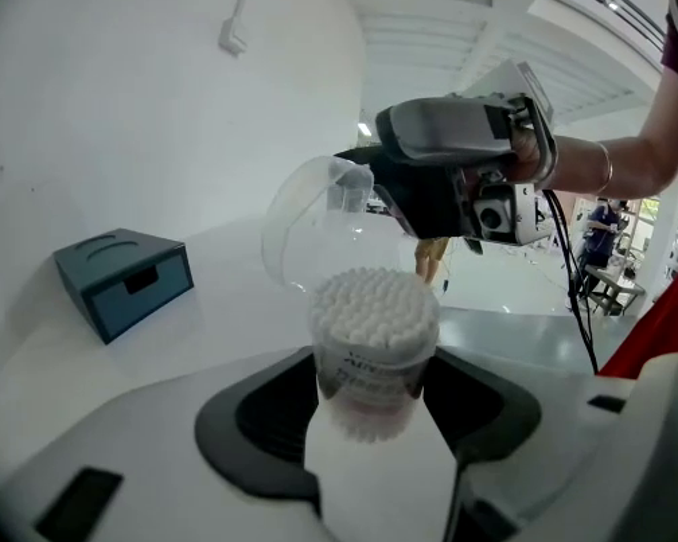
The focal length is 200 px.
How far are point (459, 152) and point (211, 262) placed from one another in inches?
16.41

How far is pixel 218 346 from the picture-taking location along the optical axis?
0.643 feet

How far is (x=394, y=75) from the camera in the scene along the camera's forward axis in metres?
2.20

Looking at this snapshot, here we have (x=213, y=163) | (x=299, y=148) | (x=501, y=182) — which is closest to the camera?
(x=501, y=182)

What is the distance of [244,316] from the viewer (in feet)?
0.79

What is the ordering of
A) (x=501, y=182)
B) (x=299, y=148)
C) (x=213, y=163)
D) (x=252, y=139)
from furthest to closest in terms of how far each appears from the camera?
(x=299, y=148)
(x=252, y=139)
(x=213, y=163)
(x=501, y=182)

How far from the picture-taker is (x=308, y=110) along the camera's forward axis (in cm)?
91.3

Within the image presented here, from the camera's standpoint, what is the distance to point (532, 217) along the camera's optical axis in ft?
0.37

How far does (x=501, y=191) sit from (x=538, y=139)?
48 mm

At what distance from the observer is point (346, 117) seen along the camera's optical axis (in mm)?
1525

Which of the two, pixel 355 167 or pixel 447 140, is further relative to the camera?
pixel 355 167

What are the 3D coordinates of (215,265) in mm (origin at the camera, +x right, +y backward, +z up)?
(-228, -356, 6)

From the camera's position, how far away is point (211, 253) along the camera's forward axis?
1.321 feet

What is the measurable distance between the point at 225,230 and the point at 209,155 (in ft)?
0.72

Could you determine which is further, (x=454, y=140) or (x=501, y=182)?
(x=501, y=182)

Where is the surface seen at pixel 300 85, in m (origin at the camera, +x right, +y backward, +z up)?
(-0.221, -0.763, 0.895)

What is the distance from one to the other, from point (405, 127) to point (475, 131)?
0.04 meters

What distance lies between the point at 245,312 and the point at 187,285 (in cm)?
11.3

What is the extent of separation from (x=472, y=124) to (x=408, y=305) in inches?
3.55

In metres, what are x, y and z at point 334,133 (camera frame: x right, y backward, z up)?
(-0.063, -1.358, 1.047)

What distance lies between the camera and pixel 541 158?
0.263 feet

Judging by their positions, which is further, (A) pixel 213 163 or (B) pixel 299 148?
(B) pixel 299 148

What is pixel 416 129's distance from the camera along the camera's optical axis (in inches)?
2.61
